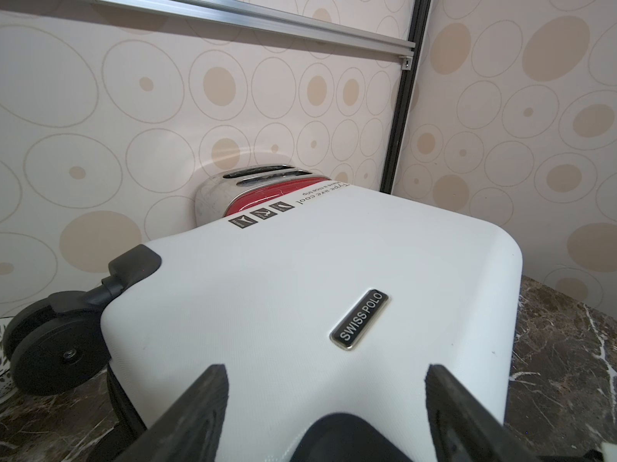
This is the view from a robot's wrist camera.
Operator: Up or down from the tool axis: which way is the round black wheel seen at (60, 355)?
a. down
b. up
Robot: a. down
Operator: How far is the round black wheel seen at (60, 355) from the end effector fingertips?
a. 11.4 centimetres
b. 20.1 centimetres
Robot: b. 20.1 centimetres
